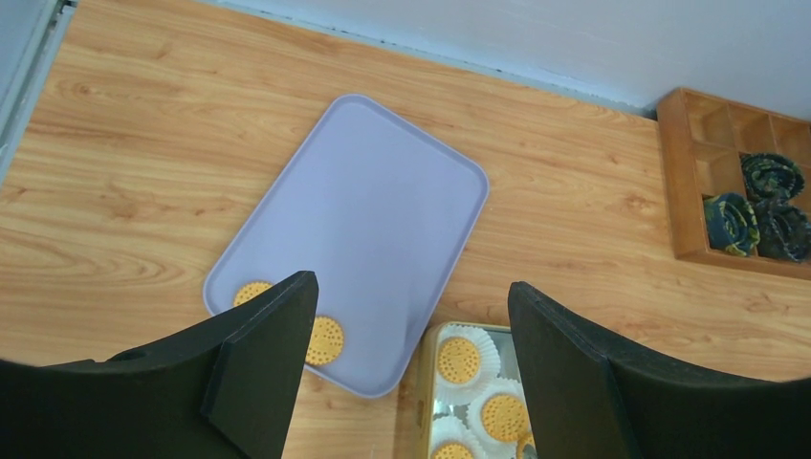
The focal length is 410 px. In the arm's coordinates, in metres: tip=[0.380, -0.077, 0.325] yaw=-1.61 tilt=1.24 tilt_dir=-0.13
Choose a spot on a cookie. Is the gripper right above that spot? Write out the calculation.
Cookie: pixel (325, 348)
Going straight down, the gripper lands at: (337, 349)
Gap right in the image ~ -0.013 m
Gap up in the image ~ 0.000 m
Image right, in the arm's axes = (cos(yaw), sin(yaw)) = (cos(-1.61), sin(-1.61)) = (-0.039, -0.999)
Image up, in the arm's axes = (-sin(yaw), cos(yaw)) = (0.999, -0.039)
Move = gap right * image right + gap up * image up = -0.013 * (-0.039, -0.999) + 0.000 * (0.999, -0.039) = (0.001, 0.013) m
New position = tip + move = (0.380, -0.077) + (0.001, 0.013) = (0.381, -0.064) m
Length of the move = sqrt(0.001**2 + 0.013**2) = 0.013 m
Lined up (within 0.02 m)? 0.013 < 0.02, so yes
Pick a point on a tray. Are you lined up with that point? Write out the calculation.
Tray: pixel (364, 215)
Going straight down, the gripper lands at: (337, 349)
Gap right in the image ~ 0.018 m
Gap up in the image ~ 0.150 m
Image right, in the arm's axes = (cos(yaw), sin(yaw)) = (cos(-1.61), sin(-1.61)) = (-0.039, -0.999)
Image up, in the arm's axes = (-sin(yaw), cos(yaw)) = (0.999, -0.039)
Move = gap right * image right + gap up * image up = 0.018 * (-0.039, -0.999) + 0.150 * (0.999, -0.039) = (0.149, -0.024) m
New position = tip + move = (0.380, -0.077) + (0.149, -0.024) = (0.529, -0.101) m
Length of the move = sqrt(0.149**2 + (-0.024)**2) = 0.151 m
Lined up (within 0.02 m)? 0.151 >= 0.02, so no
